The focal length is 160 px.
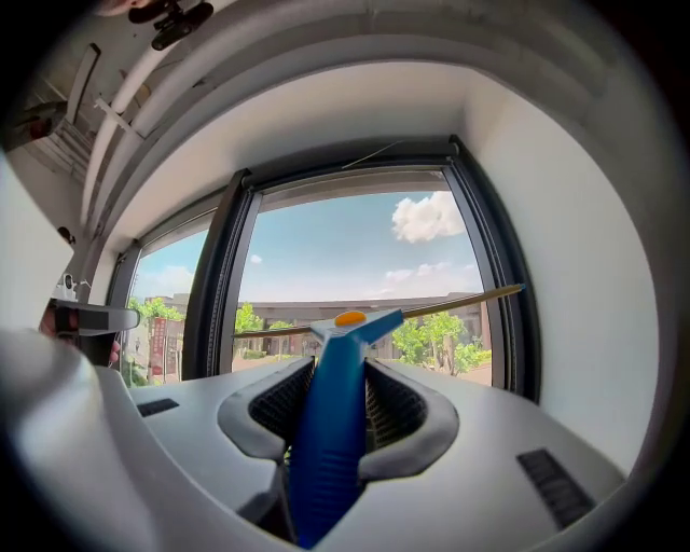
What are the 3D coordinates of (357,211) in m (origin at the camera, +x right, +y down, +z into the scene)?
(0.076, -0.257, 0.598)

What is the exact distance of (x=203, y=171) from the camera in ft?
1.775

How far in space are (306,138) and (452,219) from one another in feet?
2.012

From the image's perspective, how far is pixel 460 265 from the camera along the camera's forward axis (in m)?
0.480

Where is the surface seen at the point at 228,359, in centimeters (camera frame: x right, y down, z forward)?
(-35.4, 26.4, 43.0)

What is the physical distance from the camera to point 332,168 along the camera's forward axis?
490mm

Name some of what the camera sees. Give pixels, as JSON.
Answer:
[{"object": "blade", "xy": [431, 308]}, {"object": "handle", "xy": [329, 431]}]

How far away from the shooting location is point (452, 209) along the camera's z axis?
51.0 centimetres

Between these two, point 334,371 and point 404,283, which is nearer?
point 334,371

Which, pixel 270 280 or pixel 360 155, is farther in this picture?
pixel 270 280

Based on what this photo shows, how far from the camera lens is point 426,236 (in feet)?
1.737

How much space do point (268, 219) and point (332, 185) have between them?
313 mm

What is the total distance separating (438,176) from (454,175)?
119mm

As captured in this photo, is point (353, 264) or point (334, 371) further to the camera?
point (353, 264)

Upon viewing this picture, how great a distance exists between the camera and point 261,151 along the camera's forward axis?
0.509 meters

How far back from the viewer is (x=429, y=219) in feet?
1.753

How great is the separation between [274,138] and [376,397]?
2.449ft

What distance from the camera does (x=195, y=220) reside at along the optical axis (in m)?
0.748
